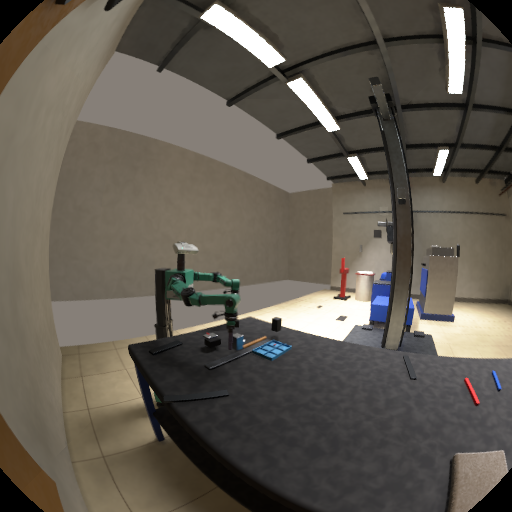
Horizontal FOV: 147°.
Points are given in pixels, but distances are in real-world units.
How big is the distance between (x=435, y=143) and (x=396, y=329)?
5172 millimetres

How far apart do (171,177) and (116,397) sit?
639.1 cm

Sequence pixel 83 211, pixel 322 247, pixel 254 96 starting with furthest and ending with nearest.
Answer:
pixel 322 247 → pixel 83 211 → pixel 254 96

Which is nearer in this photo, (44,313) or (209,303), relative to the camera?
(209,303)

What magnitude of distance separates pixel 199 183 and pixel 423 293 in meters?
8.050

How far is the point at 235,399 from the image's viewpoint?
640mm

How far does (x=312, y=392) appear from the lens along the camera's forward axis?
0.681 m

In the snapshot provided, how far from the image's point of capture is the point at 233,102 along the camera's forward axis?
10.879ft

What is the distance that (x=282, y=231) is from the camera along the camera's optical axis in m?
11.052

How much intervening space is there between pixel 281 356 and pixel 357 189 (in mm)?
8403

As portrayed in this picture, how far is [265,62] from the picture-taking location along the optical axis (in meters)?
2.070

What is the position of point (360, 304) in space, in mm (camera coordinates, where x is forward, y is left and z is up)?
(5620, -3306, -1534)

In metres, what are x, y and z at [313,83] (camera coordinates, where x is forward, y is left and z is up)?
(2.716, -1.101, 3.302)

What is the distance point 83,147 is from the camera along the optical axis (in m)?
3.594

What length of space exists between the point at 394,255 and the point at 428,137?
4.189m

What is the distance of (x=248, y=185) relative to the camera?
884.7 centimetres

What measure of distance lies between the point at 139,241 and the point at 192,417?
19.533ft

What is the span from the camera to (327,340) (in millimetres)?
1221

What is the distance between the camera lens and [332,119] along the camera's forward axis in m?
3.418

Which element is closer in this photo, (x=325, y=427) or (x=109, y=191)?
(x=325, y=427)

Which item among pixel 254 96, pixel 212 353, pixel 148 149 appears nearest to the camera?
pixel 212 353

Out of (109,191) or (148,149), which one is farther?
(148,149)

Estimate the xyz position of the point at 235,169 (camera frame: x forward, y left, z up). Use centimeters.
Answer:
(818.2, 89.7, 378.7)
